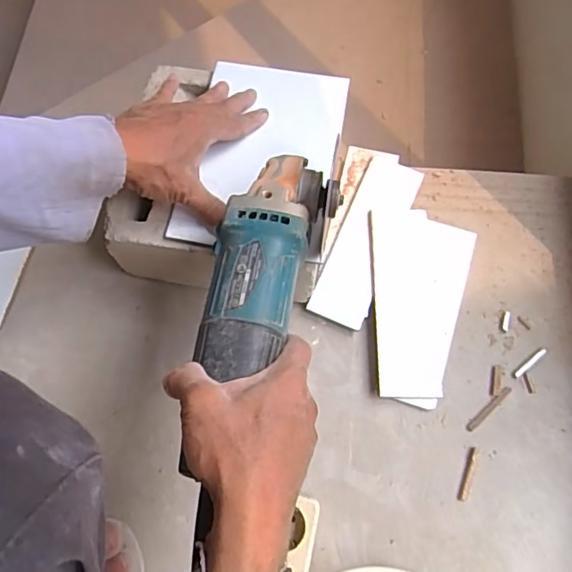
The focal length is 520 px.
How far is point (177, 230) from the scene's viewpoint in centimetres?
45.9

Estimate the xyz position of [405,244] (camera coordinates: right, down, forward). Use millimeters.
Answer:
(127, -44, 552)

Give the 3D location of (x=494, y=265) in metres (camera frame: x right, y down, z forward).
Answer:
(0.221, -0.021, 0.550)

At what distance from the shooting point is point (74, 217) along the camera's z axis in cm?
39.3

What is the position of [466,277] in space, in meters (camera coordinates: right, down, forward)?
(0.189, -0.008, 0.546)

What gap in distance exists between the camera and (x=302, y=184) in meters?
0.40

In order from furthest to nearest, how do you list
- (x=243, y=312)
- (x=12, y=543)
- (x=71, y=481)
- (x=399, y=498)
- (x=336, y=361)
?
1. (x=336, y=361)
2. (x=399, y=498)
3. (x=243, y=312)
4. (x=71, y=481)
5. (x=12, y=543)

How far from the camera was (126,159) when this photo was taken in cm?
38.6

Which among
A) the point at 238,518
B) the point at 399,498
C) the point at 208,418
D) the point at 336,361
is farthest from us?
the point at 336,361

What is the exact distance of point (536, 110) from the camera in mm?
790

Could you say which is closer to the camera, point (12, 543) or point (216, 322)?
point (12, 543)

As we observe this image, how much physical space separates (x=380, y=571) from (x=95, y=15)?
131.2cm

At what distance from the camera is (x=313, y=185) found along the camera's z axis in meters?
0.40

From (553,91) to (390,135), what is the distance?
246 millimetres

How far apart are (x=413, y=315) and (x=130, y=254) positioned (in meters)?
0.28

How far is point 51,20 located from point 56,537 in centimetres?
143.4

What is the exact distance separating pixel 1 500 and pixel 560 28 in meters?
0.92

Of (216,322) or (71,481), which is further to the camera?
(216,322)

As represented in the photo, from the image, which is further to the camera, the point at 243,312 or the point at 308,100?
the point at 308,100

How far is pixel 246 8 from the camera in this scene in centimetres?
89.8

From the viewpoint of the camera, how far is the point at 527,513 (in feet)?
1.53

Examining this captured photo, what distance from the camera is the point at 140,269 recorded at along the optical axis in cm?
53.5

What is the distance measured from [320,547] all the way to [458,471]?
14.2 cm
